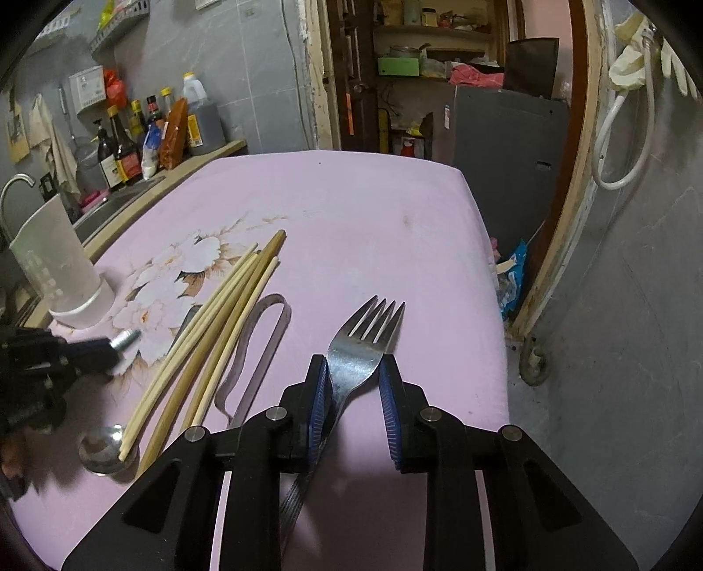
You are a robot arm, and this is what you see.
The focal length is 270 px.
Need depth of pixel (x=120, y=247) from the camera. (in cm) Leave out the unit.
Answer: 28.2
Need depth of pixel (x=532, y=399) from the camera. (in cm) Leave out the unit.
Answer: 76.4
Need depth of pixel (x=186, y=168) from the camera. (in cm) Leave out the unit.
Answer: 51.3
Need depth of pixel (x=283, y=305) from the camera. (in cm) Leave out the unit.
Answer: 17.8
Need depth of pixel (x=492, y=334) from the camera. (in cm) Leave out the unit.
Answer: 14.3
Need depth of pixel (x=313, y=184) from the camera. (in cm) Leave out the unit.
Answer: 31.0
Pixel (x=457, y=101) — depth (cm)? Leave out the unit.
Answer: 70.3
